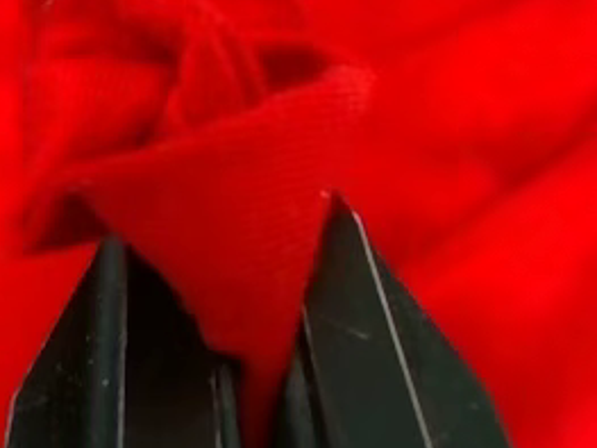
The depth of the surface at (439,292) is 145 millimetres.
Of the surface at (434,46) and the surface at (593,399), the shallower in depth is the surface at (593,399).
As far as I can tell, the surface at (232,283) is 66 millimetres from the camera.
The distance between the lens and the surface at (200,160) is 67 millimetres.
The scene depth at the surface at (507,239) is 150 millimetres.
